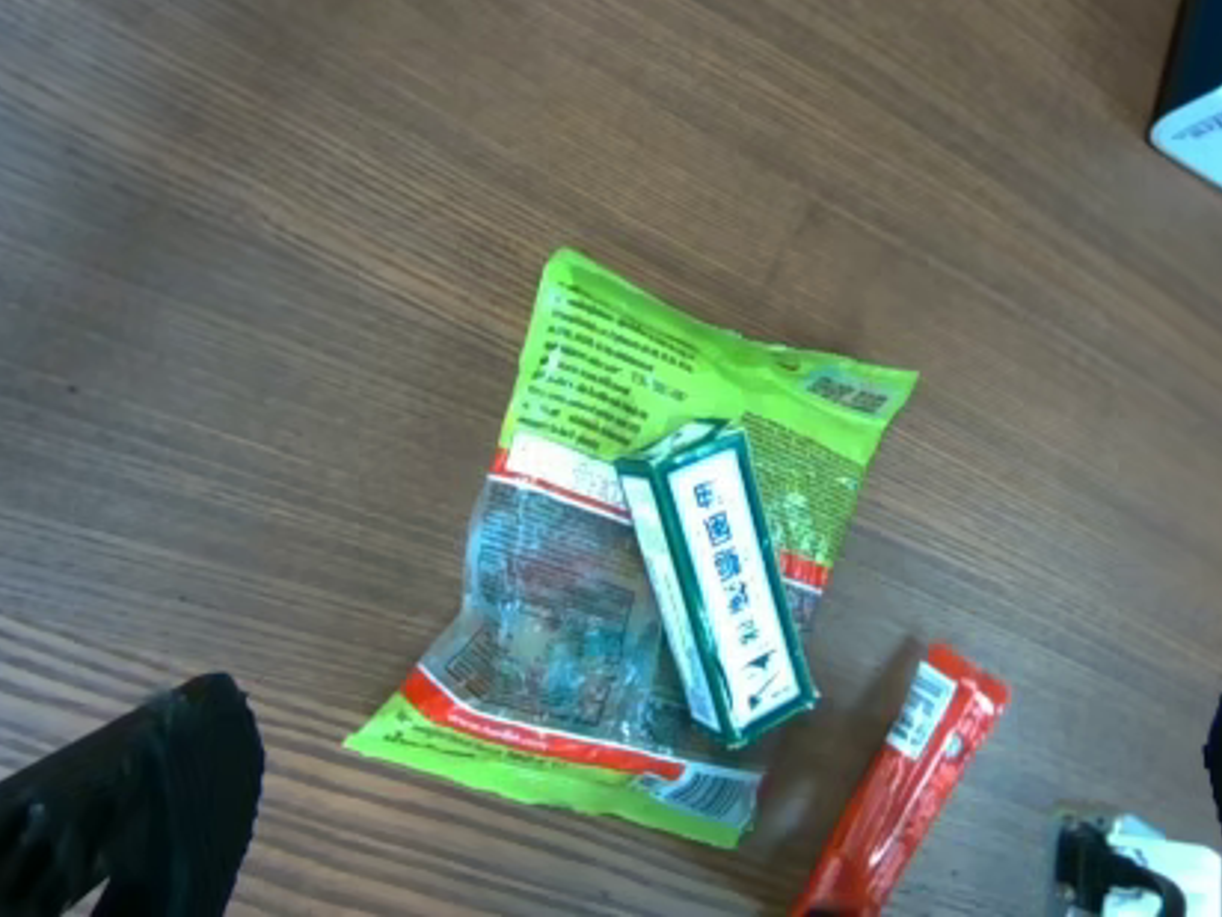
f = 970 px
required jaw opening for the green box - 0.038m
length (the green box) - 0.096m
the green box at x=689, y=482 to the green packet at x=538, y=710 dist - 0.080m
